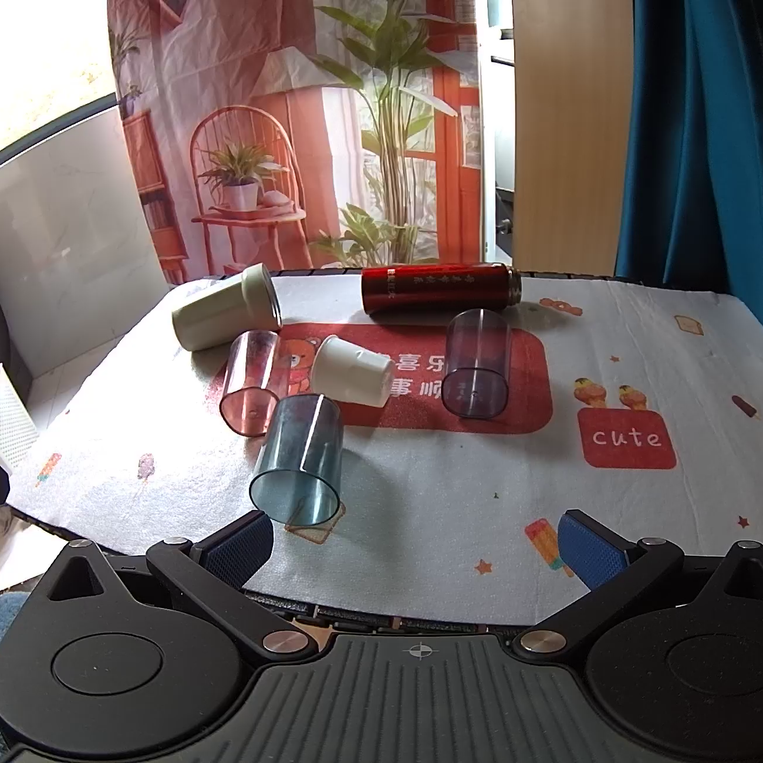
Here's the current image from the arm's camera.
[request] Which of the two gets the smaller horizontal pixel coordinate, the white cup at pixel (349, 372) or the purple-tinted cup at pixel (476, 335)?
[A] the purple-tinted cup
[B] the white cup
[reply] [B]
[request] If this photo were printed on thin paper and held up to a light, would the white cup at pixel (349, 372) look to the right or left of the purple-tinted cup at pixel (476, 335) when seen from the front?
[A] right
[B] left
[reply] [B]
